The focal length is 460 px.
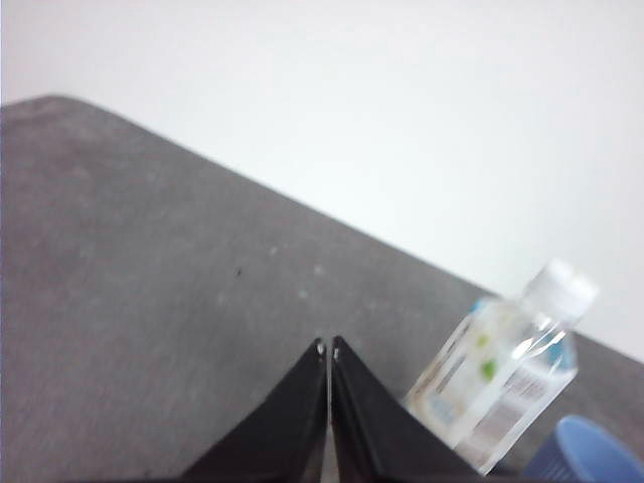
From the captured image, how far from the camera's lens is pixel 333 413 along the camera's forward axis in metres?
0.11

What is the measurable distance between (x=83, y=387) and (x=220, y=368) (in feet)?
0.33

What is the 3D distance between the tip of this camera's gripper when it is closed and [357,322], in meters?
0.40

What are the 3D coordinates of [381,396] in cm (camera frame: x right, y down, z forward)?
(1.0, 3.0, 8.9)

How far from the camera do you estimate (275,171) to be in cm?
70.9

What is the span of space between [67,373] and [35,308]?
65 millimetres

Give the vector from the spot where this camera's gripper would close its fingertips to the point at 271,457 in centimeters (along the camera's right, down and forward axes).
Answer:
(-1.0, 0.4, -5.2)

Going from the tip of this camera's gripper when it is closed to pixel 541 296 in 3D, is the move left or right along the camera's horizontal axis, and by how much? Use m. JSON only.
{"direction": "right", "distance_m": 0.114}

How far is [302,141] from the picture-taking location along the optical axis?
2.246 ft

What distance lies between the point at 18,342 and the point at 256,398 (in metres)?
0.17

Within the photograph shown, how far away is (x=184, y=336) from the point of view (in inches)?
14.89

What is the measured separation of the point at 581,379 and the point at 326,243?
426mm

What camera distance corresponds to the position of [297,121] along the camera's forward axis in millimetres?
673

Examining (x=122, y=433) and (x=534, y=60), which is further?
(x=534, y=60)

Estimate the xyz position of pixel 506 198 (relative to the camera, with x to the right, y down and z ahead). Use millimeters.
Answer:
(267, -66, 691)

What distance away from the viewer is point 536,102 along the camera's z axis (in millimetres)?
626

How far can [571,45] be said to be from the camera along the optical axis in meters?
0.59

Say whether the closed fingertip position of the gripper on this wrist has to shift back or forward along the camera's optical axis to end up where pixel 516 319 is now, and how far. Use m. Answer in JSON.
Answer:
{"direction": "forward", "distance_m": 0.131}

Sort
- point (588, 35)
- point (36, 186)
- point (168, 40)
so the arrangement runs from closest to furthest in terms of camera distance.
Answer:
point (36, 186) < point (588, 35) < point (168, 40)

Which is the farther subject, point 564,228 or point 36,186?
point 564,228

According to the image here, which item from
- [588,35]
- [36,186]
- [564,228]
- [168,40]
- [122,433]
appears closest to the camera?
[122,433]

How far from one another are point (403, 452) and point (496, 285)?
73.6cm

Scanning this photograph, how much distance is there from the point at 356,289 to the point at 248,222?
167 millimetres

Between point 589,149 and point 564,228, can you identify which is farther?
point 564,228

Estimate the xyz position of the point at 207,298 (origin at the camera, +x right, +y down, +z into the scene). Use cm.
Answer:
(-11.6, 5.3, 43.3)

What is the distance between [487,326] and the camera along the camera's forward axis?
0.827 ft

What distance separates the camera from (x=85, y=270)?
1.280 ft
